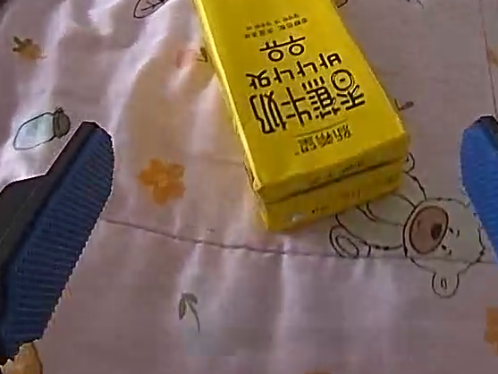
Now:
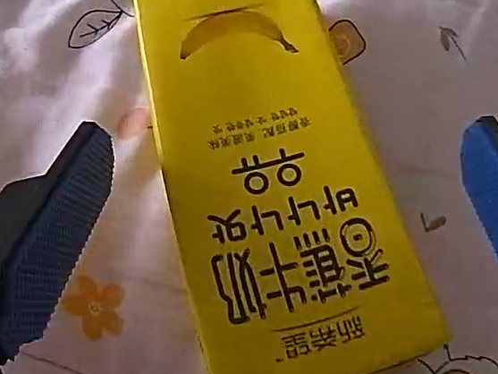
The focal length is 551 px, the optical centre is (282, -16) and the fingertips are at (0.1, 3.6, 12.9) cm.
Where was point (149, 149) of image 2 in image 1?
[201, 66]
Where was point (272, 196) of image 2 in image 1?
[286, 61]
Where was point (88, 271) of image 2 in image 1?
[156, 157]
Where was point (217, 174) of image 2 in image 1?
[250, 51]
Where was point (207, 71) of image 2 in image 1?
out of view
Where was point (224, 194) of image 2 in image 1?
[255, 62]
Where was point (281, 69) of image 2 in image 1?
out of view
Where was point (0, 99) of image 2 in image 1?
[85, 53]
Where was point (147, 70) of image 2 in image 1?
[201, 4]
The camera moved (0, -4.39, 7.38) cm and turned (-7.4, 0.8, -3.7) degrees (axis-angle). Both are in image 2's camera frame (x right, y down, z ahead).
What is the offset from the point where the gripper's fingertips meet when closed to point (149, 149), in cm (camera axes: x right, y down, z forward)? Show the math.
Match in image 1: (201, 66)
Lens distortion: significant, but it mostly cancels in the depth
Without the rotation = (201, 66) rotated by (7.4, -0.8, 3.7) degrees = (191, -11)
Disparity in y = -11 − 149 = -160 px
Pixels from centre = -11 − (-16) = 5 px
Depth = (focal length × move down − pixels from centre × move ahead) / disparity = (551 × (-4.39) − 5 × 7.38) / (-160) = (-2418.89 − 36.9) / (-160) = -2455.79 / (-160) = 15.3 cm
Right of the camera ≈ -3.9 cm
Down from the camera ≈ 4.9 cm
Offset = (right, down, depth) − fingertips = (-3.9, 4.9, 15.3) − (0.1, 3.6, 12.9) = (-4.0, 1.3, 2.4) cm
Is that point where the fingertips would close? no
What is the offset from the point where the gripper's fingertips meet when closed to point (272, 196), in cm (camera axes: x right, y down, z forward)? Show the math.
Match in image 1: (286, 61)
Lens distortion: significant, but it mostly cancels in the depth
Without the rotation = (286, 61) rotated by (7.4, -0.8, 3.7) degrees = (276, -11)
Disparity in y = -11 − 196 = -207 px
Pixels from centre = -11 − (-16) = 5 px
Depth = (focal length × move down − pixels from centre × move ahead) / disparity = (551 × (-4.39) − 5 × 7.38) / (-207) = (-2418.89 − 36.9) / (-207) = -2455.79 / (-207) = 11.9 cm
Right of the camera ≈ -0.2 cm
Down from the camera ≈ 4.8 cm
Offset = (right, down, depth) − fingertips = (-0.2, 4.8, 11.9) − (0.1, 3.6, 12.9) = (-0.3, 1.2, -1.0) cm
Is that point where the fingertips would close? yes
